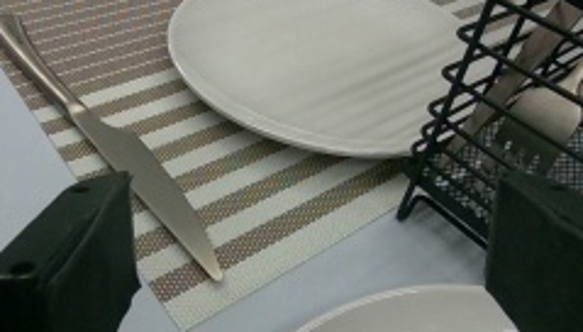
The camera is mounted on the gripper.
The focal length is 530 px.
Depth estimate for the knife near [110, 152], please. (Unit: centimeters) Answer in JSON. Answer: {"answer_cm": 25.0}
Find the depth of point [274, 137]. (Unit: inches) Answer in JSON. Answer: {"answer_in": 10.1}
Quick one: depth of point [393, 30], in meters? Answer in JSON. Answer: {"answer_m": 0.369}
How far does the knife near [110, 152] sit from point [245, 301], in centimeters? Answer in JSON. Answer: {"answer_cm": 10.0}
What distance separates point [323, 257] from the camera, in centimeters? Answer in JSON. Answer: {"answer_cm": 22.8}
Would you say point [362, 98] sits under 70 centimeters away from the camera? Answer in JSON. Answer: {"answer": true}
